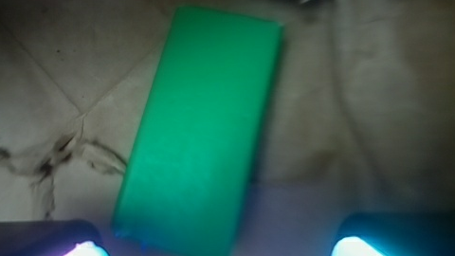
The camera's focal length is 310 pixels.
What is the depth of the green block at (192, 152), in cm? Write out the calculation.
Physical span: about 6.0 cm
Endpoints: (168, 249), (227, 14)
Span in the image = sqrt((227 - 168)^2 + (249 - 14)^2) = 242 px
Depth = focal length * physical span / span in the image = 310 * 6.0 / 242 = 7.7 cm
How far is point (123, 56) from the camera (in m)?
0.097
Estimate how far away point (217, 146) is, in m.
0.074
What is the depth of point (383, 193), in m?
0.084
